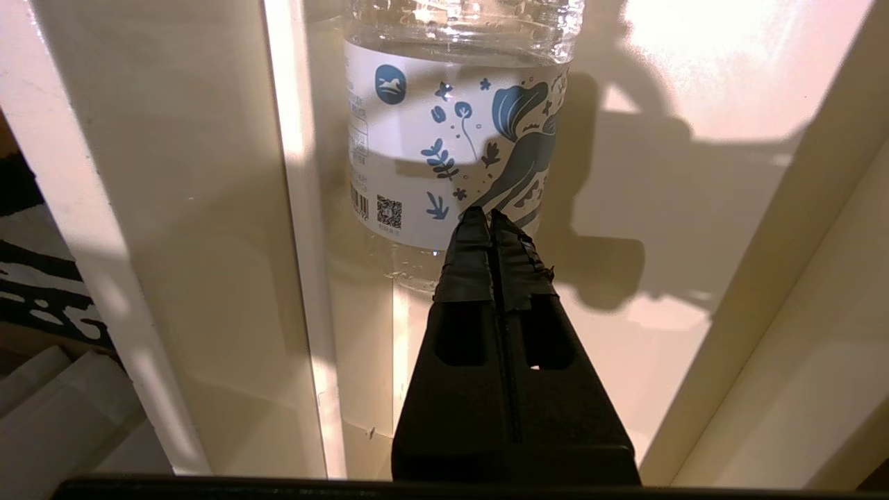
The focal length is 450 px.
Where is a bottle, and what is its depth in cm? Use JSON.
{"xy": [458, 61], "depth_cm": 11.0}
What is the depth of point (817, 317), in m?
0.163
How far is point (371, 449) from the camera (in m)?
0.260
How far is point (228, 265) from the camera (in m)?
0.126
